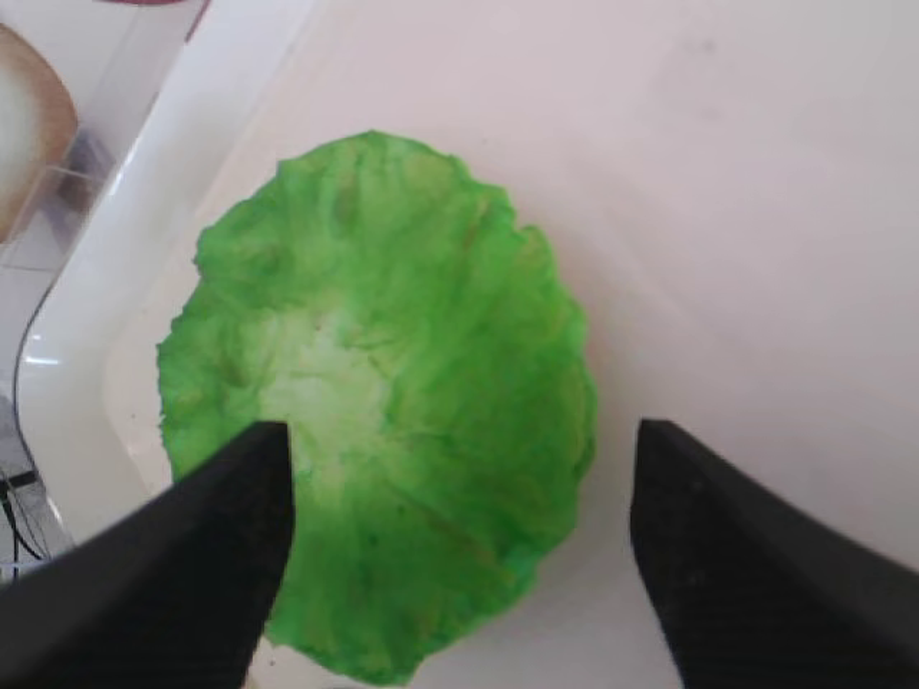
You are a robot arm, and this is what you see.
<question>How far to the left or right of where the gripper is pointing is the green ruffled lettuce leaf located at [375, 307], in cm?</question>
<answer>Best guess: 2.0 cm left.</answer>
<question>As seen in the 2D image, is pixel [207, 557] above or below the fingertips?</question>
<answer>In the 2D image, pixel [207, 557] is below the fingertips.</answer>
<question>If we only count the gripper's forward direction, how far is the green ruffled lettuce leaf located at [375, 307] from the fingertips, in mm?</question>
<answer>The green ruffled lettuce leaf located at [375, 307]: 46 mm.</answer>
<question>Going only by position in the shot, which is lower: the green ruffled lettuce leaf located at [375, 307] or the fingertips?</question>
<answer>The fingertips are lower in the shot.</answer>
